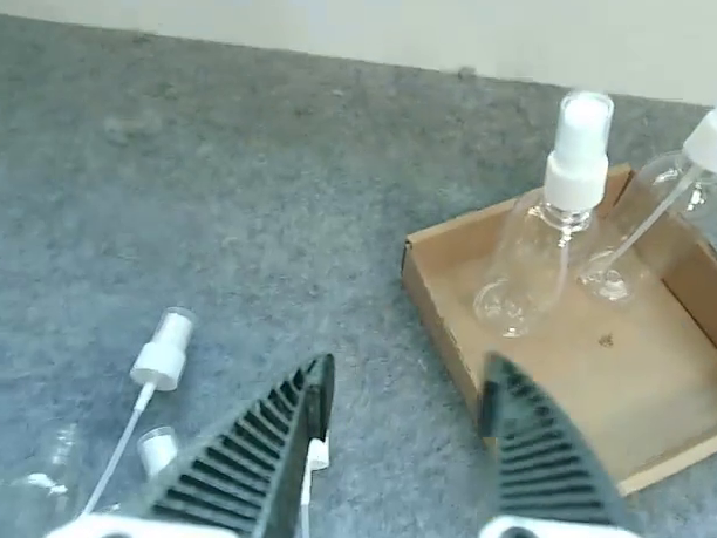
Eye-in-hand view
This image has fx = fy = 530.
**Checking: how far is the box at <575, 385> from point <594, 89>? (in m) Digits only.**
0.243

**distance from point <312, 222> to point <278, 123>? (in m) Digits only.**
0.092

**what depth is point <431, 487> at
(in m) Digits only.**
0.255

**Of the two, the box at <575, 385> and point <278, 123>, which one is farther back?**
point <278, 123>

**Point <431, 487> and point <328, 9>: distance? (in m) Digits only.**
0.330

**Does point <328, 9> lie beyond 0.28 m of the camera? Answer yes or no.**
yes

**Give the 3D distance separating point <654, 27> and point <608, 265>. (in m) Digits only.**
0.176

